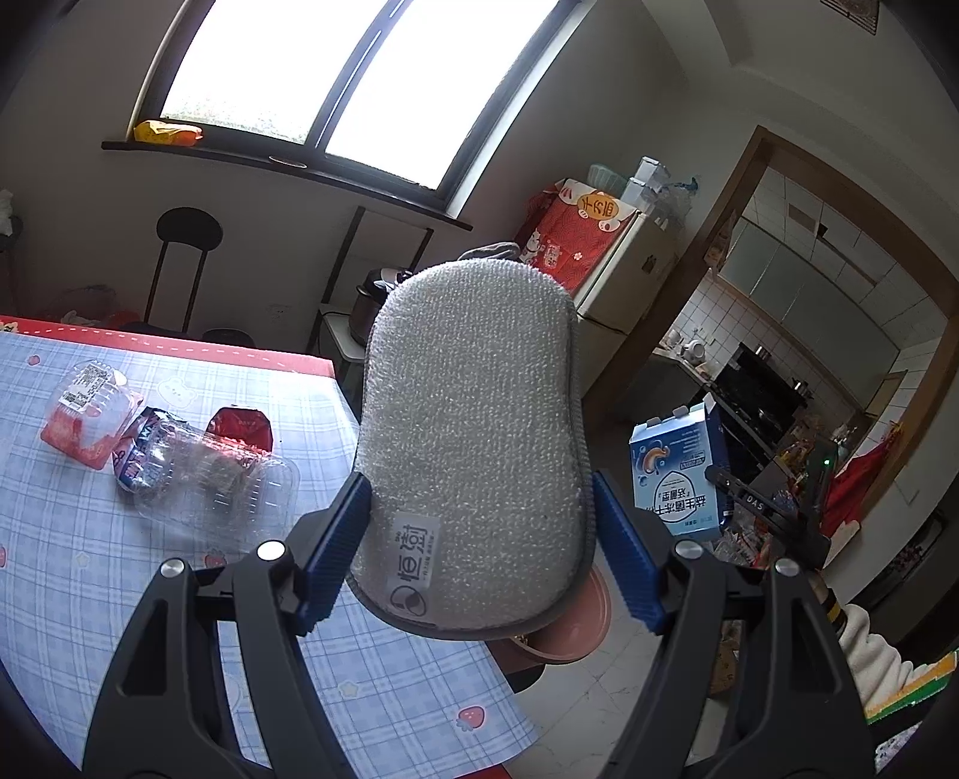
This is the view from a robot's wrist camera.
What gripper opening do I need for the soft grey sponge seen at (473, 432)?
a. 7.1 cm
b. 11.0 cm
a.

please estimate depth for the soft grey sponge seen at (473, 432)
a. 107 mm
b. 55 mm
a.

